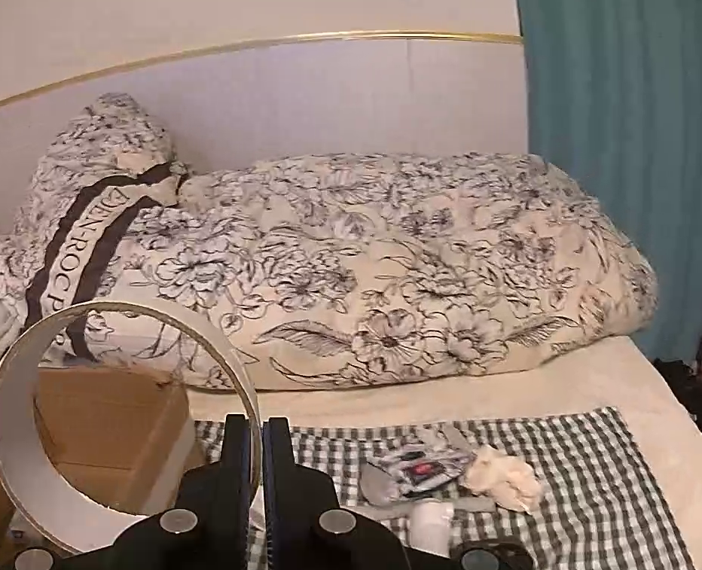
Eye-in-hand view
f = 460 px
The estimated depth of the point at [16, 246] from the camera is 71.3cm.
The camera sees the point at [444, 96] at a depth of 121.9cm.
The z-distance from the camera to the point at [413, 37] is 116.4cm.
